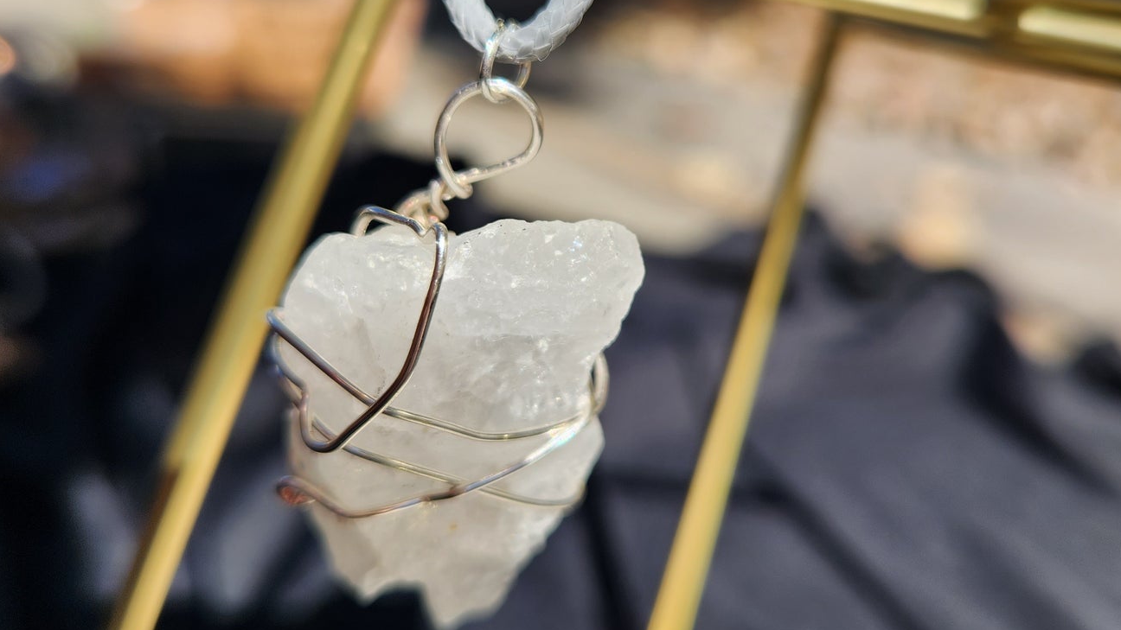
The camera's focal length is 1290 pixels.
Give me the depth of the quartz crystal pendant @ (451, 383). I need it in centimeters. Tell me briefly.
Its depth is about 8.5 cm.
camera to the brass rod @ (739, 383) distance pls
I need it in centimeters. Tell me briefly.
14.1 cm from the camera.
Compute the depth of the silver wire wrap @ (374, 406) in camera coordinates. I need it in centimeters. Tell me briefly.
The depth is 8.0 cm.
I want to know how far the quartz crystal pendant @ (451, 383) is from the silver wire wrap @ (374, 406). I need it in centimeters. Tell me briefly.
Roughly 0.6 cm.
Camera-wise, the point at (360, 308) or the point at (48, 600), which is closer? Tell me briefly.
It looks like the point at (360, 308) is nearer.
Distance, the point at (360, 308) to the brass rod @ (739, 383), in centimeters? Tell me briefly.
They're about 6.7 cm apart.
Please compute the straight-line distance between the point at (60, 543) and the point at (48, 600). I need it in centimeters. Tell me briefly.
1.3 cm or so.
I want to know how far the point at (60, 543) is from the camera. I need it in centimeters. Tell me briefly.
Its depth is about 17.0 cm.
